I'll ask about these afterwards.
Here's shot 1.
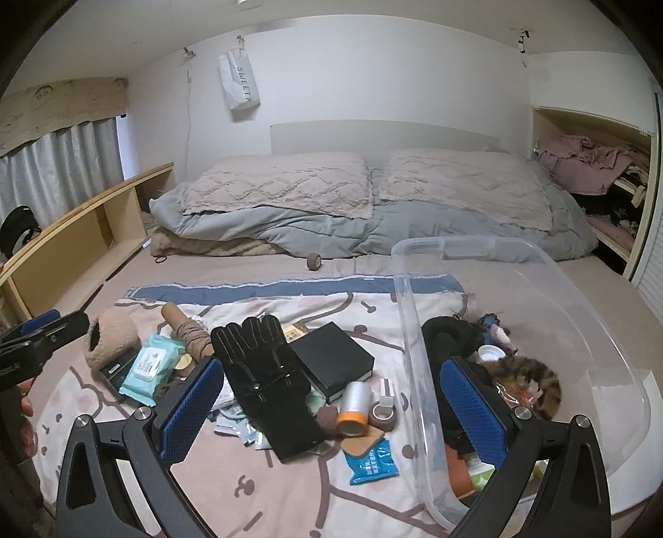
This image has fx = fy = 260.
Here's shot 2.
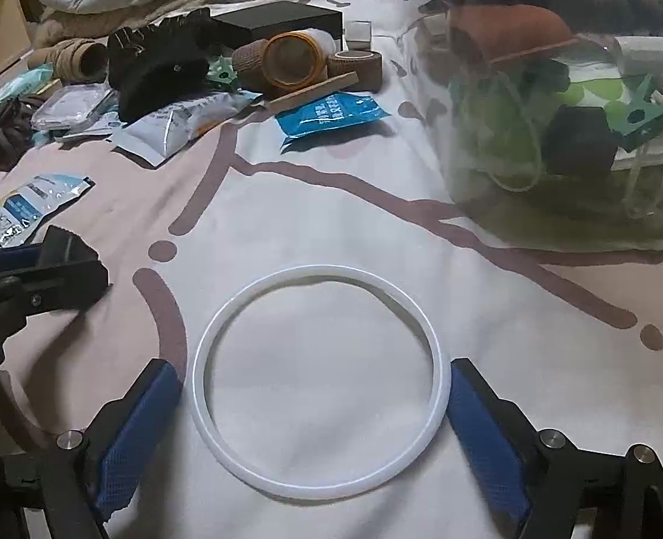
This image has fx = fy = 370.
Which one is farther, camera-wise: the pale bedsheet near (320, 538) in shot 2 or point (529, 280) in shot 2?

point (529, 280) in shot 2

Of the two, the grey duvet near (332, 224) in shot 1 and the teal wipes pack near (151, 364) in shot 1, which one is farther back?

grey duvet

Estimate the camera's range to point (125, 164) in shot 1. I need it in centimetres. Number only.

90.4

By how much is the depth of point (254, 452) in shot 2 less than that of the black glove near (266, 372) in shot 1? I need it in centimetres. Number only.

25.6

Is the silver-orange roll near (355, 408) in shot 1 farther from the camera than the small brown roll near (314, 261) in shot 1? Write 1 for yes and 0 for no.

0

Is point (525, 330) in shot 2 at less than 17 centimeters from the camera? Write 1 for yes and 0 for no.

1

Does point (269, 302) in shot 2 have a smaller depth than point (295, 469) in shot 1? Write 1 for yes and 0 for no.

1

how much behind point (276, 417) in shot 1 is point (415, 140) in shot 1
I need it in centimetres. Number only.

62.8

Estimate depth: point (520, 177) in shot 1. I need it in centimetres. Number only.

67.4

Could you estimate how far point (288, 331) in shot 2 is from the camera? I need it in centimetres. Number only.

11.9

